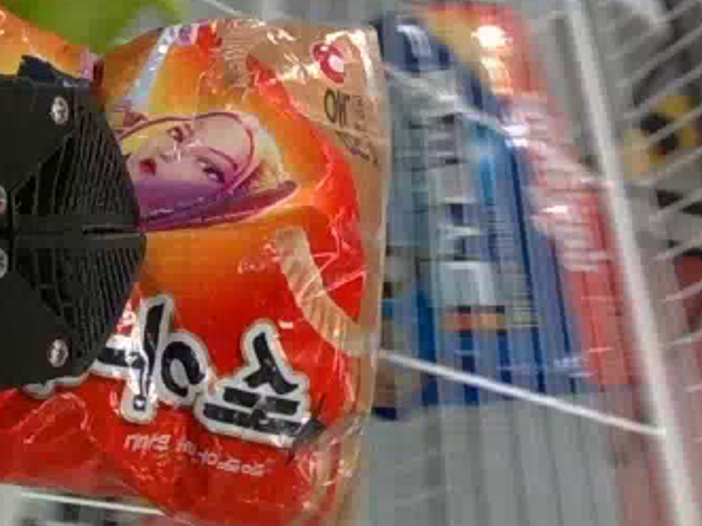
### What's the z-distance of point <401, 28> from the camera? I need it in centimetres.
53.6

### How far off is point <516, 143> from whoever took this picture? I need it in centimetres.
50.5

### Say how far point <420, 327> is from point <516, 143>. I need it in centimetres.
13.1

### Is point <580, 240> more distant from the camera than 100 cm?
No.

